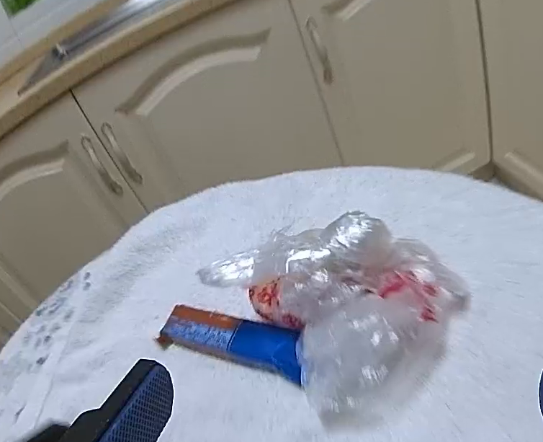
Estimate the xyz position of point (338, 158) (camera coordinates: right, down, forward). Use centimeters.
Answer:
(14.4, -13.6, 95.2)

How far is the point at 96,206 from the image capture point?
0.832 meters

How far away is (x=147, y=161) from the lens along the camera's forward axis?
821mm

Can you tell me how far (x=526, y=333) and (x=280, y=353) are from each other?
124 mm

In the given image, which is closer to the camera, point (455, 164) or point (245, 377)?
point (245, 377)

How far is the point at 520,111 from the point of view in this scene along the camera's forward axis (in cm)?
89.0

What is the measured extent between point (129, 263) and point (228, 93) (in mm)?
542

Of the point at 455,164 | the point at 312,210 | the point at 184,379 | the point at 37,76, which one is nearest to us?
the point at 184,379

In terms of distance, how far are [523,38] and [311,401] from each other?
0.867 meters

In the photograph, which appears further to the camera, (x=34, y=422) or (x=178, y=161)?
(x=178, y=161)

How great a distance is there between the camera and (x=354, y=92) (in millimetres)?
872

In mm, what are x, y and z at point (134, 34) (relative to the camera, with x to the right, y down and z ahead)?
(-244, -313, 689)

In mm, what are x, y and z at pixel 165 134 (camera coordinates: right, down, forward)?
(-201, -159, 804)

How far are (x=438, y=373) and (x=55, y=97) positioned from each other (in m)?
0.747

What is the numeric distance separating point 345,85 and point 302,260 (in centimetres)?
73.1

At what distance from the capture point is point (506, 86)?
2.912 ft

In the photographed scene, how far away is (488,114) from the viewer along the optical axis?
101.8cm

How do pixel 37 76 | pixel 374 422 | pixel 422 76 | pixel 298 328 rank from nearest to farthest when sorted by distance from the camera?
1. pixel 374 422
2. pixel 298 328
3. pixel 37 76
4. pixel 422 76

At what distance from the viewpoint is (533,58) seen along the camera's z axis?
29.71 inches

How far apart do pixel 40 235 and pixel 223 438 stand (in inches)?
30.08

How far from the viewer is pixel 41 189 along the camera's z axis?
775 millimetres

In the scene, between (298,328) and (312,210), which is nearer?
(298,328)

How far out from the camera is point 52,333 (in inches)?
12.90
